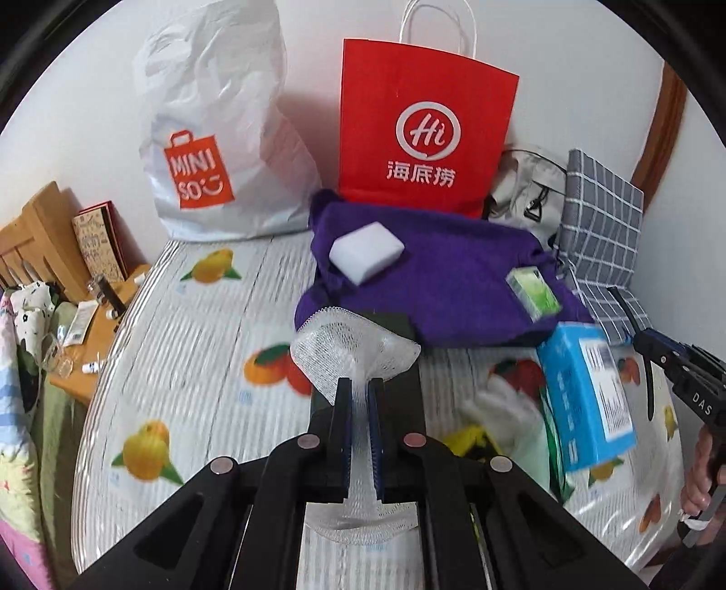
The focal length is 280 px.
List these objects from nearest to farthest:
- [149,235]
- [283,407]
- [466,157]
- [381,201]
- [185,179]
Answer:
[283,407] → [185,179] → [466,157] → [381,201] → [149,235]

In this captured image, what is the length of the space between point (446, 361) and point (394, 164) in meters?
0.263

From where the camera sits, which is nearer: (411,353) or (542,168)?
(411,353)

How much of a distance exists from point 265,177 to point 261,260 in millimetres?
108

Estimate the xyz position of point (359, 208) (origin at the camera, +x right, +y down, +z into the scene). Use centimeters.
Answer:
(0.1, -15.0, 37.2)

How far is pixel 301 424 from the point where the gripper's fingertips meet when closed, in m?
0.123

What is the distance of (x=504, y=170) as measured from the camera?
1.208ft

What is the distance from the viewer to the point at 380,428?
0.082 meters

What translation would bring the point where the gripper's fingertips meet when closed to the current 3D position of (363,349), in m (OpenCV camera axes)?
(0.003, -0.018, 0.008)

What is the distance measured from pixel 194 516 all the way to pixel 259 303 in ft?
0.889

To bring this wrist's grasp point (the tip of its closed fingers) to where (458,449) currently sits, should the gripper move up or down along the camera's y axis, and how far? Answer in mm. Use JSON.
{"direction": "down", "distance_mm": 71}

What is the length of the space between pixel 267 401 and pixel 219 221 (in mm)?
237

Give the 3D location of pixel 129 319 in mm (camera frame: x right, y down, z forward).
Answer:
(-292, 5, 268)

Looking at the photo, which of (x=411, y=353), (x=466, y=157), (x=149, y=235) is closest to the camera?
(x=411, y=353)

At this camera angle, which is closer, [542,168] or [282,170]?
[282,170]

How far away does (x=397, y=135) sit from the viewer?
303 millimetres

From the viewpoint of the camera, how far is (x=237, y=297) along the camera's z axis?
301mm

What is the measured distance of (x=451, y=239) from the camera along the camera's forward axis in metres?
0.393

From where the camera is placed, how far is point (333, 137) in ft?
1.276

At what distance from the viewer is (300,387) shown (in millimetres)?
246

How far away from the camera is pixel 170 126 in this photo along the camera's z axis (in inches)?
7.73

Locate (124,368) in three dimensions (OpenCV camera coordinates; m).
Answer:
(-0.266, 0.060, 0.229)

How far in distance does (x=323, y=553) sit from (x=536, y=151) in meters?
0.547

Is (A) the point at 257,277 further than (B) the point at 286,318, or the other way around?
(A) the point at 257,277

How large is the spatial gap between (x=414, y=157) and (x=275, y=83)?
20.4cm

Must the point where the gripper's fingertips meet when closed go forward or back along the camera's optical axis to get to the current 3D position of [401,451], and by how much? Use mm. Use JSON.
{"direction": "back", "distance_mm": 59}

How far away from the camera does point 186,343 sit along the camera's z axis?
10.26 inches
